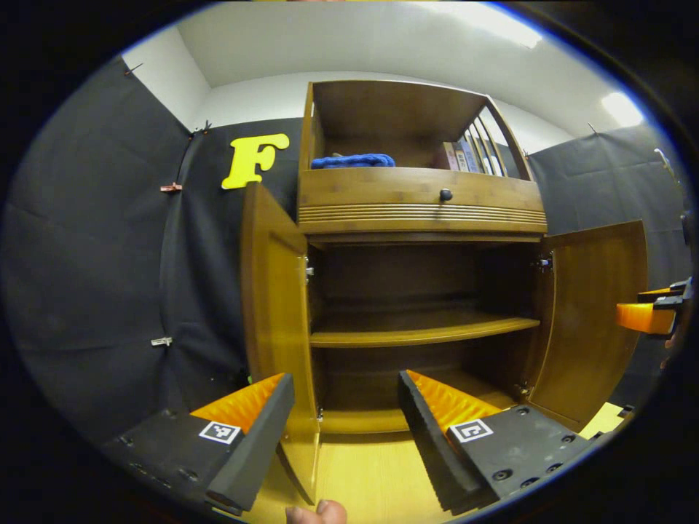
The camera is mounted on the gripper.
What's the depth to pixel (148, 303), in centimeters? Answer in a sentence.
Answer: Pixel (148, 303) sits 63.2 cm from the camera.
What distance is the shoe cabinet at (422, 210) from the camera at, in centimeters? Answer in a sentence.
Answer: The estimated depth of the shoe cabinet at (422, 210) from the camera is 43.3 cm.
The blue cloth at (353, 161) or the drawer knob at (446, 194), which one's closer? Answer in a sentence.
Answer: Of the drawer knob at (446, 194) and the blue cloth at (353, 161), the shallower in depth is the drawer knob.
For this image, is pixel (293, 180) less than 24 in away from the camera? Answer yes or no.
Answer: no
